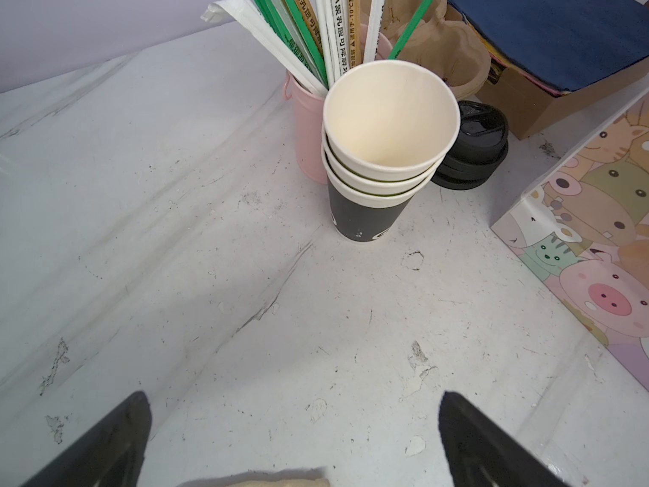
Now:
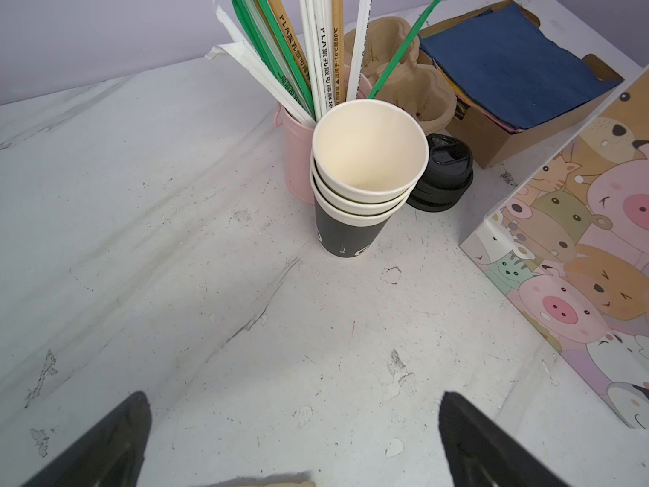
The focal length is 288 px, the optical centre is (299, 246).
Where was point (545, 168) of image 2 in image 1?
[603, 134]
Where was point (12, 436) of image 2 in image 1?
[29, 423]
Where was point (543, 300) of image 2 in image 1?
[589, 288]
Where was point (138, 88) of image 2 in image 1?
[143, 66]
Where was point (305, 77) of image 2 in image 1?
[316, 41]
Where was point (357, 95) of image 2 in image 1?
[375, 57]
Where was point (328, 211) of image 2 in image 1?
[341, 191]
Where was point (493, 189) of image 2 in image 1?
[531, 163]
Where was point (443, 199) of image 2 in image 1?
[472, 176]
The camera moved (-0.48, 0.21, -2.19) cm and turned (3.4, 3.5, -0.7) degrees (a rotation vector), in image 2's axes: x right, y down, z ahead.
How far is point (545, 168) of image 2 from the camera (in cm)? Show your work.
Same point in image 1: (603, 134)
Lens distortion: small, but non-square pixels can throw off triangulation
Depth ≈ 22.0 cm
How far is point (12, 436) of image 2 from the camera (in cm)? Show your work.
Same point in image 1: (29, 423)
Lens distortion: small, but non-square pixels can throw off triangulation
Depth ≈ 26.3 cm
